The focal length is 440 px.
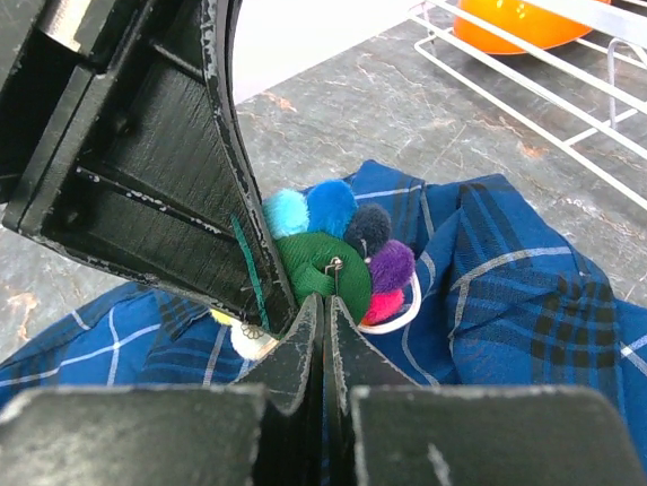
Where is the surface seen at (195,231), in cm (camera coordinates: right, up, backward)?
(-4.1, 0.4, -14.1)

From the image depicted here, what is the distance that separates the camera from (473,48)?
35.2 centimetres

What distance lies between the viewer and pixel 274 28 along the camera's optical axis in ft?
1.602

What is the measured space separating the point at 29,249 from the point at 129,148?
340mm

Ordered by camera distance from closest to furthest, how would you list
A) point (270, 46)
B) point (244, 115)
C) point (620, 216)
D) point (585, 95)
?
1. point (620, 216)
2. point (585, 95)
3. point (244, 115)
4. point (270, 46)

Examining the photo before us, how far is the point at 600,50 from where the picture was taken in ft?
1.048

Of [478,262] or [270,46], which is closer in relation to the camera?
[478,262]

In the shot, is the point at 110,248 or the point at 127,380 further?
the point at 127,380

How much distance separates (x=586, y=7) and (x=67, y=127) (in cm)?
19.1

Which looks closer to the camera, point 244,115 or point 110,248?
point 110,248

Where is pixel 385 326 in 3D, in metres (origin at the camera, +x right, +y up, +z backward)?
(0.024, -0.032, -0.168)

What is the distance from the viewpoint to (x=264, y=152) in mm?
386

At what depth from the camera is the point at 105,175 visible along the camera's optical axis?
12.8 cm

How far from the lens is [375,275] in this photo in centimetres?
15.6

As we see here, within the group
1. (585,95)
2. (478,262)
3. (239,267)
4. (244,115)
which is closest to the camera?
(239,267)

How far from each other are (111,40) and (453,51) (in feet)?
1.182

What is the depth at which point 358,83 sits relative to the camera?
41.6cm

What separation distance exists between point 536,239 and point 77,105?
178 mm

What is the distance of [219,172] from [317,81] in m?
0.336

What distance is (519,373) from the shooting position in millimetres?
173

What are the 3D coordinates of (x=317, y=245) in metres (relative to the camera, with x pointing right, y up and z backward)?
(-0.002, -0.001, -0.149)

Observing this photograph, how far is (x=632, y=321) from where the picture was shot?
0.181 m

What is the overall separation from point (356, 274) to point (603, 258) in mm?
152
